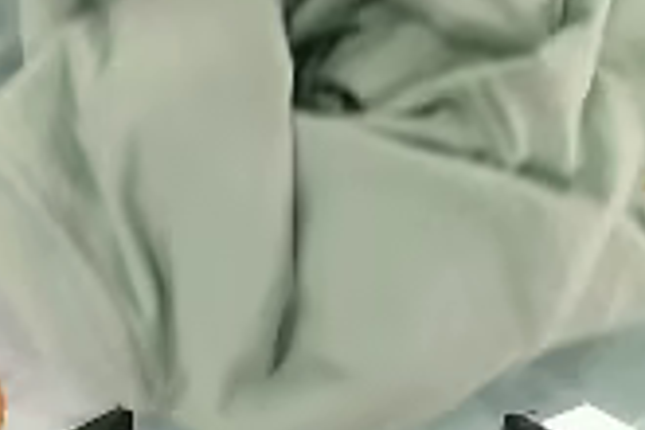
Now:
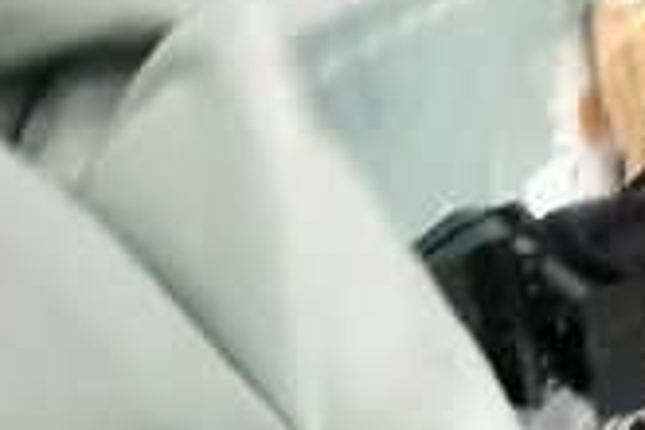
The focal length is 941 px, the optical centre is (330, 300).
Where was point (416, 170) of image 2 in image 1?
out of view
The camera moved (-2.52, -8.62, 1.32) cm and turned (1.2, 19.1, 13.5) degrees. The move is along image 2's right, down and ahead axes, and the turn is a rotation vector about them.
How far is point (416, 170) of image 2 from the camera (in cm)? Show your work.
Same point in image 1: out of view, so can't triangulate
Depth ≈ 47.3 cm
